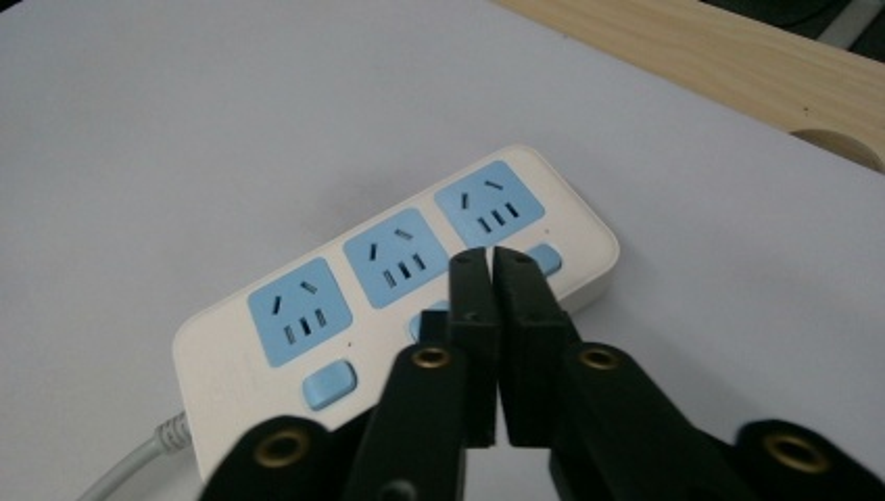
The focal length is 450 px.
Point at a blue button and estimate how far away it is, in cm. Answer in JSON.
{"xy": [330, 383], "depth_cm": 15.4}
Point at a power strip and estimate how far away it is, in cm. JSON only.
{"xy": [286, 351], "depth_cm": 16.3}
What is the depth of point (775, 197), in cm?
19.9
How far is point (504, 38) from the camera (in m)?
0.268
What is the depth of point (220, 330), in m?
0.171
